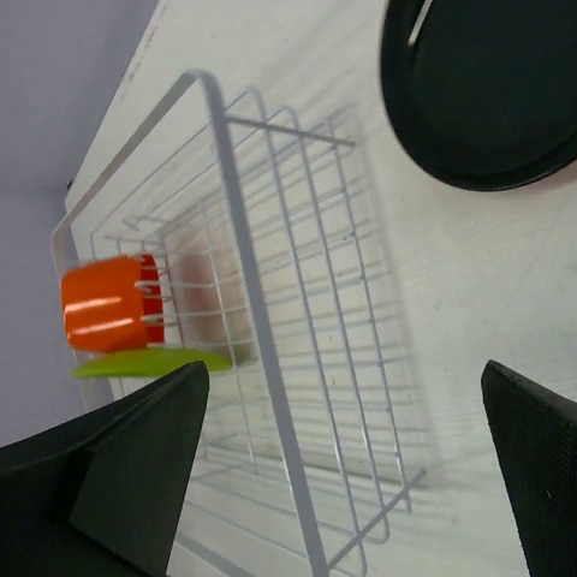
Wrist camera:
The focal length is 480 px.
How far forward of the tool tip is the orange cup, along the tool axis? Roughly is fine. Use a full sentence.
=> The remaining forward travel before the fingers are even with the orange cup is 20 cm.
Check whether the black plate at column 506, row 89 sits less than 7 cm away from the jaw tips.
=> No.
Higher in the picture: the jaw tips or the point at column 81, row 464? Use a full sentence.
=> The jaw tips are higher in the picture.
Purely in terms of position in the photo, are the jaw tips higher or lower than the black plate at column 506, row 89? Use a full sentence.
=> In the photo, the jaw tips appear lower than the black plate at column 506, row 89.
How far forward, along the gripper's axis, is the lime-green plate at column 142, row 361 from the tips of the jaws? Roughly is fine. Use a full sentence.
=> Counting only the direction the gripper points, the lime-green plate at column 142, row 361 is ahead of the jaw tips by 13 cm.
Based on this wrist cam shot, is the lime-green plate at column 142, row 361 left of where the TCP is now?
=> Yes.
